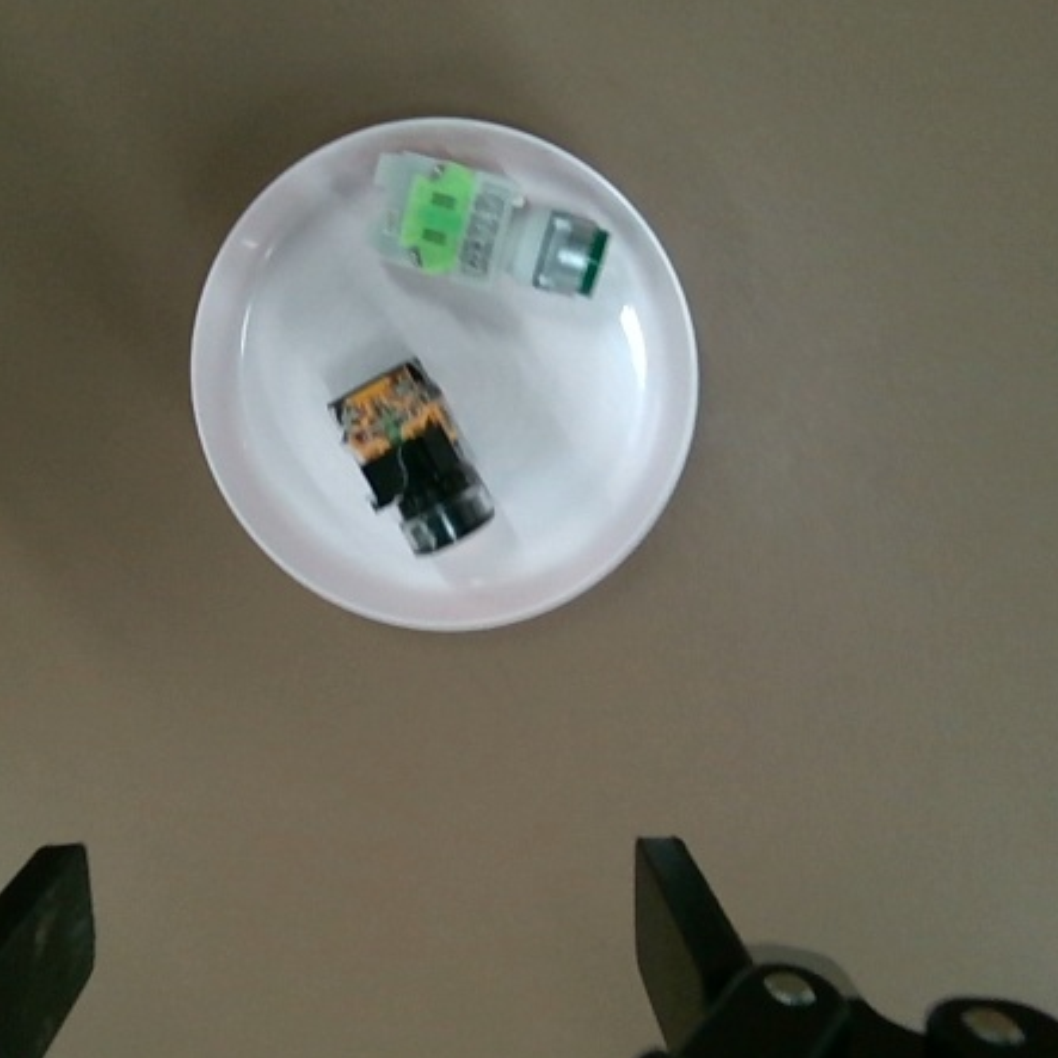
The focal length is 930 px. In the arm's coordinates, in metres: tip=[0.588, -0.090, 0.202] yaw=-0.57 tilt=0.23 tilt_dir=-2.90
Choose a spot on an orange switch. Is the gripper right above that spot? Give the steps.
Orange switch: pixel (414, 457)
Where the gripper would land: (467, 544)
Gap right in the image ≈ -0.019 m
Gap up in the image ≈ 0.033 m
Image right, in the arm's axes = (cos(yaw), sin(yaw)) = (cos(-0.57), sin(-0.57)) = (0.842, -0.540)
Image up, in the arm's axes = (-sin(yaw), cos(yaw)) = (0.540, 0.842)
Move = gap right × image right + gap up × image up = -0.019 × (0.842, -0.540) + 0.033 × (0.540, 0.842) = (0.002, 0.038) m
Goal = tip + move = (0.588, -0.090) + (0.002, 0.038) = (0.590, -0.052) m
Distance to move = √(0.002² + 0.038²) = 0.038 m
Lined up (within 0.02 m)? 0.038 ≥ 0.02, so no
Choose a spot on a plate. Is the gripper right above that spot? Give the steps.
Plate: pixel (283, 385)
Where the gripper would land: (467, 544)
Gap right in the image ≈ -0.074 m
Gap up in the image ≈ 0.055 m
Image right, in the arm's axes = (cos(yaw), sin(yaw)) = (cos(-0.57), sin(-0.57)) = (0.842, -0.540)
Image up, in the arm's axes = (-sin(yaw), cos(yaw)) = (0.540, 0.842)
Move = gap right × image right + gap up × image up = -0.074 × (0.842, -0.540) + 0.055 × (0.540, 0.842) = (-0.033, 0.086) m
Goal = tip + move = (0.588, -0.090) + (-0.033, 0.086) = (0.555, -0.004) m
Distance to move = √((-0.033)² + 0.086²) = 0.092 m
Lined up (within 0.02 m)? 0.092 ≥ 0.02, so no
